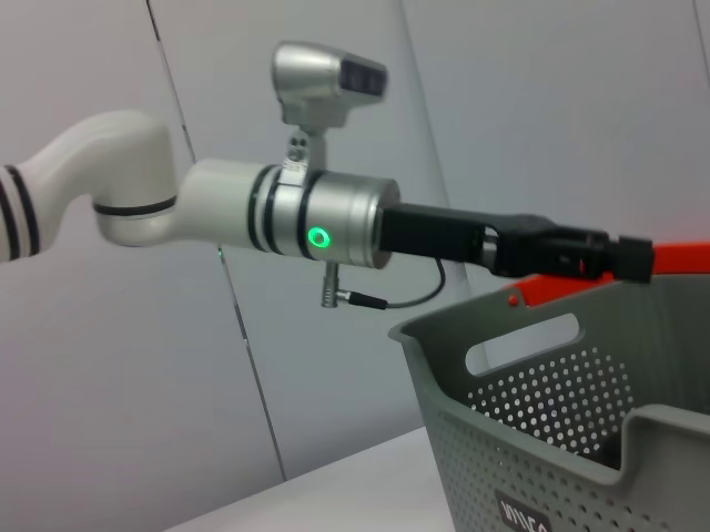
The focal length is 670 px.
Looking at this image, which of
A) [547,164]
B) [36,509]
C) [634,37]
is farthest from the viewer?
[36,509]

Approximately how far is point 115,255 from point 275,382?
251 mm

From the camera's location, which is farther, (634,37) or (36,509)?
(36,509)

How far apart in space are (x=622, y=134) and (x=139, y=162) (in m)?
0.406

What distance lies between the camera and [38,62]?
2.536ft

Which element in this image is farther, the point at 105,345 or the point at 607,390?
the point at 105,345

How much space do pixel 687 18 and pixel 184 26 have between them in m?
0.549

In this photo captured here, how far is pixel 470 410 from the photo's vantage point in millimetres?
403

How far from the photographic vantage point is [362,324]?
0.878 m

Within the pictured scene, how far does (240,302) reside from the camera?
84.3 centimetres

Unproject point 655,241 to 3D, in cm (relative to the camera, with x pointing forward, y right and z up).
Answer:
(58.8, 25.4, 2.4)

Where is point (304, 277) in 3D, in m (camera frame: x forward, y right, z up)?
(0.858, -0.073, -0.012)

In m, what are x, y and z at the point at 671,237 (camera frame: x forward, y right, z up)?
(0.573, 0.262, 0.026)

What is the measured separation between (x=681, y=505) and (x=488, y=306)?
12.27 inches

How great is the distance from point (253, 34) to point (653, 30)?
1.536ft

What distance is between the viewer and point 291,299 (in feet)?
2.810

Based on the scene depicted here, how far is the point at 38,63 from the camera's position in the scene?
77.3cm

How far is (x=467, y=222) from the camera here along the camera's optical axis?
16.52 inches

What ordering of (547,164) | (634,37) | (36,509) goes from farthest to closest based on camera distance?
(36,509) → (547,164) → (634,37)

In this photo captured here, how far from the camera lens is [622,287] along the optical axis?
0.579 m

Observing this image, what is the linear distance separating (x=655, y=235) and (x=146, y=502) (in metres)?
0.659

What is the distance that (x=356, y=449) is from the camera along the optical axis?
35.05 inches

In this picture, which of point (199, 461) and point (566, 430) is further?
point (199, 461)
